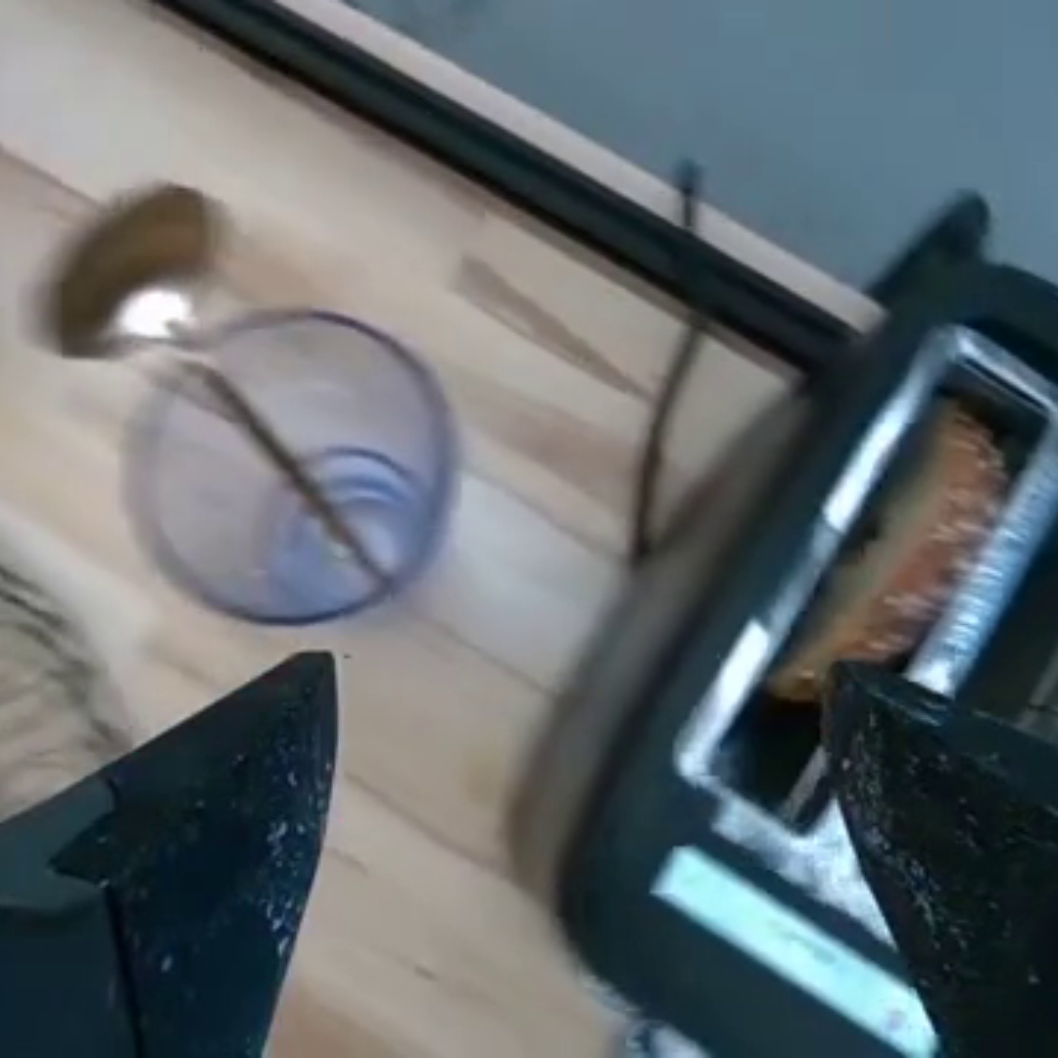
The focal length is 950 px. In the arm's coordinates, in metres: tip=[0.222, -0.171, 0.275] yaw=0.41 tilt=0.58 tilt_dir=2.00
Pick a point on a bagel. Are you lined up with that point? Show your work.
Bagel: at (903, 559)
Where the gripper would land: (532, 732)
Offset right in the image ≈ 0.091 m
Offset up in the image ≈ 0.041 m
Image right, in the arm's axes = (cos(yaw), sin(yaw)) = (cos(0.41), sin(0.41)) = (0.917, 0.399)
Image up, in the arm's axes = (-sin(yaw), cos(yaw)) = (-0.399, 0.917)
Move = offset right * image right + offset up * image up = 0.091 * (0.917, 0.399) + 0.041 * (-0.399, 0.917) = (0.067, 0.074) m
Goal = tip + move = (0.222, -0.171) + (0.067, 0.074) = (0.289, -0.097) m
Length of the move = sqrt(0.067^2 + 0.074^2) = 0.100 m
Lined up (within 0.02 m)? 0.100 >= 0.02, so no
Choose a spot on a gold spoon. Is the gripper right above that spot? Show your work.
Gold spoon: at (133, 280)
Where the gripper would land: (532, 732)
Offset right in the image ≈ -0.097 m
Offset up in the image ≈ 0.099 m
Image right, in the arm's axes = (cos(yaw), sin(yaw)) = (cos(0.41), sin(0.41)) = (0.917, 0.399)
Image up, in the arm's axes = (-sin(yaw), cos(yaw)) = (-0.399, 0.917)
Move = offset right * image right + offset up * image up = -0.097 * (0.917, 0.399) + 0.099 * (-0.399, 0.917) = (-0.128, 0.052) m
Goal = tip + move = (0.222, -0.171) + (-0.128, 0.052) = (0.094, -0.119) m
Length of the move = sqrt((-0.128)^2 + 0.052^2) = 0.138 m
Lined up (within 0.02 m)? 0.138 >= 0.02, so no
